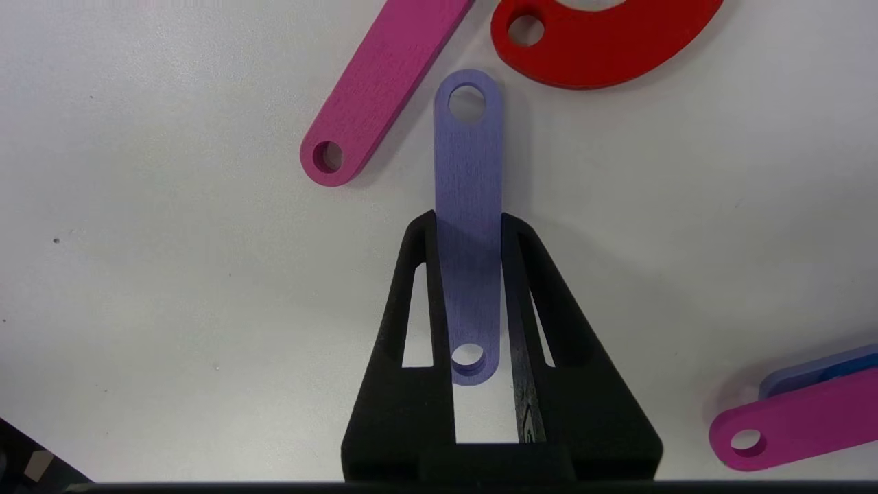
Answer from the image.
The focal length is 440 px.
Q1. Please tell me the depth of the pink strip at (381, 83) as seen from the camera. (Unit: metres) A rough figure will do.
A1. roughly 0.12 metres

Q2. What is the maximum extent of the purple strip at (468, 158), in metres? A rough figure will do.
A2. roughly 0.09 metres

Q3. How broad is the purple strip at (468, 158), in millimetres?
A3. roughly 17 millimetres

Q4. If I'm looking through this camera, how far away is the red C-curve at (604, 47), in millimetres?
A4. roughly 112 millimetres

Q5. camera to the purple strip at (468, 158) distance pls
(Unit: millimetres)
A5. roughly 113 millimetres

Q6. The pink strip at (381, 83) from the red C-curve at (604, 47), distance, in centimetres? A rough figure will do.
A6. roughly 6 centimetres

